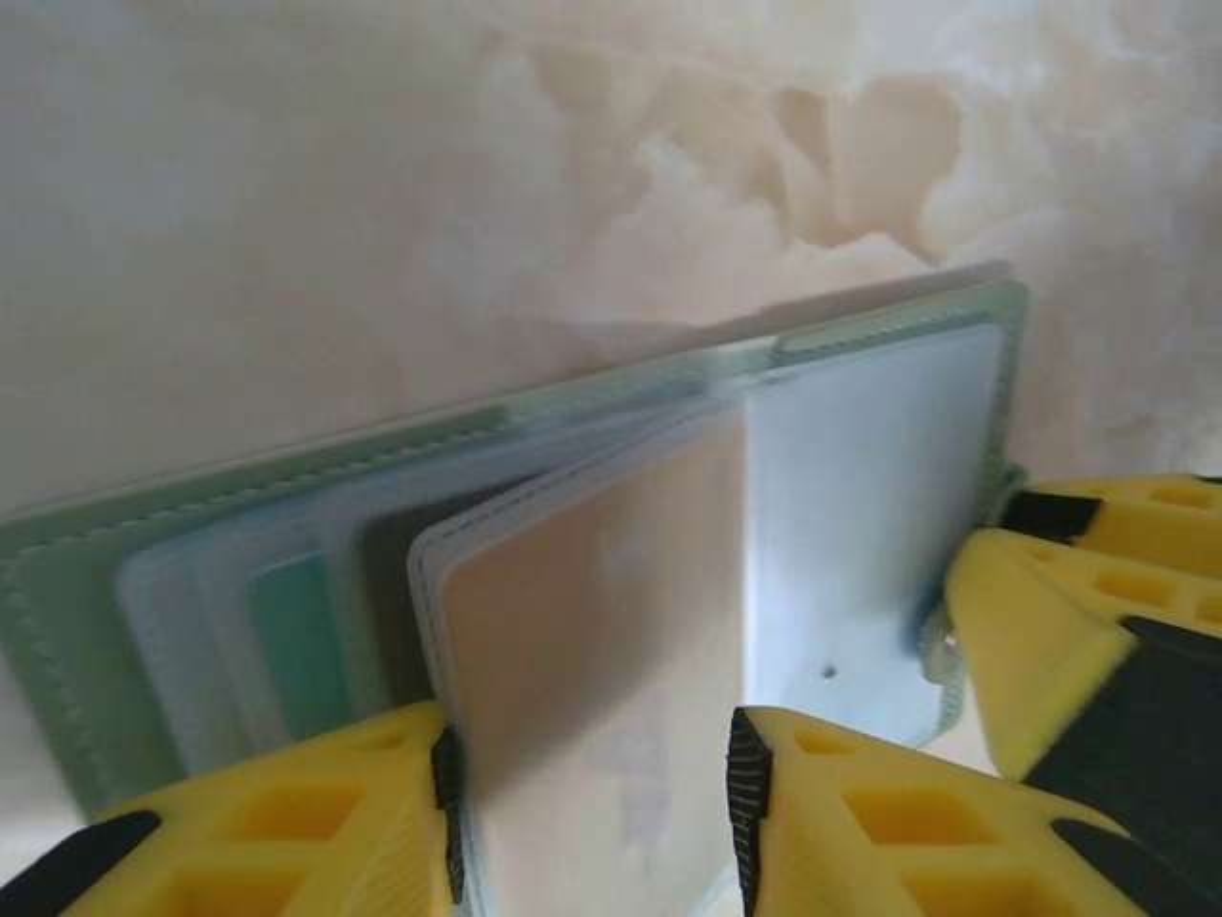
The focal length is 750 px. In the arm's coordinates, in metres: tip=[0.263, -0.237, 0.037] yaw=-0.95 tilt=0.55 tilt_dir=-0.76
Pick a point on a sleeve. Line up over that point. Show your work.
Sleeve: pixel (573, 482)
Spot straight below the gripper: (568, 697)
Gap right in the image ≈ 0.004 m
Gap up in the image ≈ 0.029 m
Image right, in the arm's axes = (cos(yaw), sin(yaw)) = (cos(-0.95), sin(-0.95)) = (0.582, -0.813)
Image up, in the arm's axes = (-sin(yaw), cos(yaw)) = (0.813, 0.582)
Move = gap right × image right + gap up × image up = 0.004 × (0.582, -0.813) + 0.029 × (0.813, 0.582) = (0.026, 0.014) m
New position = tip + move = (0.263, -0.237) + (0.026, 0.014) = (0.289, -0.223) m
Distance to move = √(0.026² + 0.014²) = 0.030 m
Already lined up (within 0.02 m)? 0.030 ≥ 0.02, so no
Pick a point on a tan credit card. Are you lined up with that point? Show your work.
Tan credit card: pixel (592, 650)
Spot straight below the gripper: (568, 697)
Gap right in the image ≈ 0.004 m
Gap up in the image ≈ 0.006 m
Image right, in the arm's axes = (cos(yaw), sin(yaw)) = (cos(-0.95), sin(-0.95)) = (0.582, -0.813)
Image up, in the arm's axes = (-sin(yaw), cos(yaw)) = (0.813, 0.582)
Move = gap right × image right + gap up × image up = 0.004 × (0.582, -0.813) + 0.006 × (0.813, 0.582) = (0.007, 0.000) m
New position = tip + move = (0.263, -0.237) + (0.007, 0.000) = (0.270, -0.237) m
Distance to move = √(0.007² + 0.000²) = 0.007 m
Lined up (within 0.02 m)? 0.007 < 0.02, so yes
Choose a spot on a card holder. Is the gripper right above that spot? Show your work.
Card holder: pixel (58, 631)
Spot straight below the gripper: (568, 697)
Gap right in the image ≈ -0.055 m
Gap up in the image ≈ 0.020 m
Image right, in the arm's axes = (cos(yaw), sin(yaw)) = (cos(-0.95), sin(-0.95)) = (0.582, -0.813)
Image up, in the arm's axes = (-sin(yaw), cos(yaw)) = (0.813, 0.582)
Move = gap right × image right + gap up × image up = -0.055 × (0.582, -0.813) + 0.020 × (0.813, 0.582) = (-0.016, 0.056) m
New position = tip + move = (0.263, -0.237) + (-0.016, 0.056) = (0.247, -0.181) m
Distance to move = √((-0.016)² + 0.056²) = 0.058 m
Lined up (within 0.02 m)? 0.058 ≥ 0.02, so no
